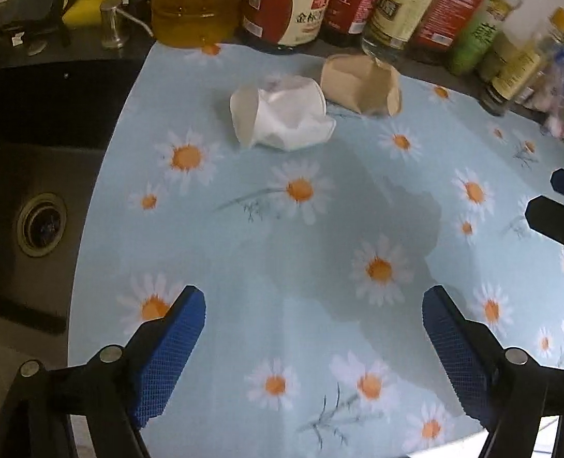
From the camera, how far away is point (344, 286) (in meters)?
0.253

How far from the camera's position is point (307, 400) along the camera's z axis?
217 mm

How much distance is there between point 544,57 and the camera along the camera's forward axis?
0.261 metres

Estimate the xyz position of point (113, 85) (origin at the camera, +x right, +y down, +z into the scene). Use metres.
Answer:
(-0.220, -0.175, 0.336)

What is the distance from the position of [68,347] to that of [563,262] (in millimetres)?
551

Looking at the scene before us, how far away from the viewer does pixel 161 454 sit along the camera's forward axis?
184mm

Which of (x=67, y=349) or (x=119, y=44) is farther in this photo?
(x=119, y=44)

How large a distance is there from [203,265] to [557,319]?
0.402 m

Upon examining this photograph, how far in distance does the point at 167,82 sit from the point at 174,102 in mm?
32

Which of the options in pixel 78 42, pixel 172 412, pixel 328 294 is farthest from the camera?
pixel 78 42

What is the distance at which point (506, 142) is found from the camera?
1.170ft

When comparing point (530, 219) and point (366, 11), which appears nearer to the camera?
point (530, 219)

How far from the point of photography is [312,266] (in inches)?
10.05

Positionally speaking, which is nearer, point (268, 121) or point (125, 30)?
point (268, 121)

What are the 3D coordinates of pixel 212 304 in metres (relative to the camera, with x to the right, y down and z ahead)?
(-0.053, 0.057, 0.233)

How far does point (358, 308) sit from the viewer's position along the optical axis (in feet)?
0.813

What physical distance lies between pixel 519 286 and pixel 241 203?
30.5cm

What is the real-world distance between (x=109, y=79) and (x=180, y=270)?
0.273 meters

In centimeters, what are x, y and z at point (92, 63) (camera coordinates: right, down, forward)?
(-24.1, -19.4, 30.4)

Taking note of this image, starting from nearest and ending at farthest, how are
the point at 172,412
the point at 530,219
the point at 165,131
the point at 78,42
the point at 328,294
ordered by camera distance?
the point at 530,219
the point at 172,412
the point at 328,294
the point at 165,131
the point at 78,42

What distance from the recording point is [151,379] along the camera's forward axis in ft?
0.247

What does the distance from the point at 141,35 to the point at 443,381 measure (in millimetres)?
502

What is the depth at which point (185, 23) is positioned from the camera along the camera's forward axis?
0.291 m
